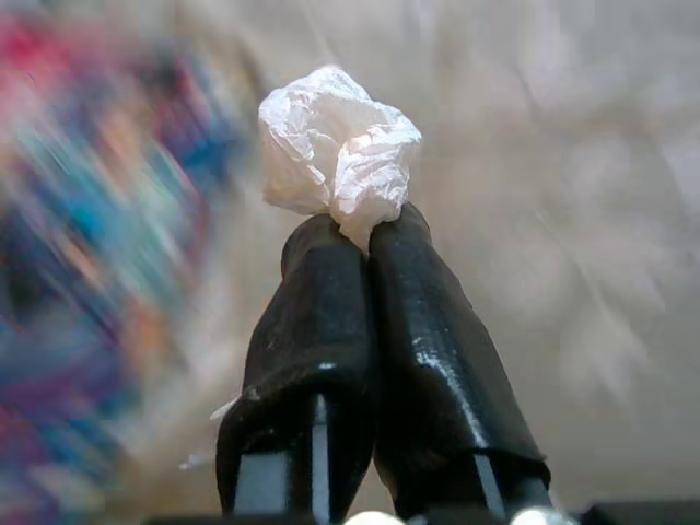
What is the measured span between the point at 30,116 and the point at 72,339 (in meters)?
0.095

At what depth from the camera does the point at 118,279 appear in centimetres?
15.7

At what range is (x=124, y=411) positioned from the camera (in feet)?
0.482

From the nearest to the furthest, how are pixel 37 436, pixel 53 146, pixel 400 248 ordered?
pixel 400 248
pixel 37 436
pixel 53 146

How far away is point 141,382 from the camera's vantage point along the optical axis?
15.0cm

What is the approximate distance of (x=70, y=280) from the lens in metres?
0.156

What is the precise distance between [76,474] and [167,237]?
0.083 meters

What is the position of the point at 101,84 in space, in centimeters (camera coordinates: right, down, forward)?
(-10.0, -7.0, 17.9)

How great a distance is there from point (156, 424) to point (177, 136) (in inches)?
4.21

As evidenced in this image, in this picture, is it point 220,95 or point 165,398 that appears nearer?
point 165,398

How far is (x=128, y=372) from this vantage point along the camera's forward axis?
15.0 cm

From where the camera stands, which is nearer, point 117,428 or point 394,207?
point 394,207

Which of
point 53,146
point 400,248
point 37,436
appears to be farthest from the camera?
point 53,146

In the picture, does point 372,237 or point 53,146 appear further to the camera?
point 53,146

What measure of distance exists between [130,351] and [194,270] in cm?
3.5

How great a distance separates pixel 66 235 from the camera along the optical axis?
6.34 inches

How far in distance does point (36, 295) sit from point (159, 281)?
1.69 inches

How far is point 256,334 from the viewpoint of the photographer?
0.064 metres

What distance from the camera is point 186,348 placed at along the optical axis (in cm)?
15.3

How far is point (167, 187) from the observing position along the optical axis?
167 mm

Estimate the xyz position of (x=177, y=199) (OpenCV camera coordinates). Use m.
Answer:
(-0.064, -0.022, 0.166)

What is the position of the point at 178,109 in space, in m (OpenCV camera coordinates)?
(-0.067, -0.059, 0.175)

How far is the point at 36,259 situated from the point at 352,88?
0.462 ft
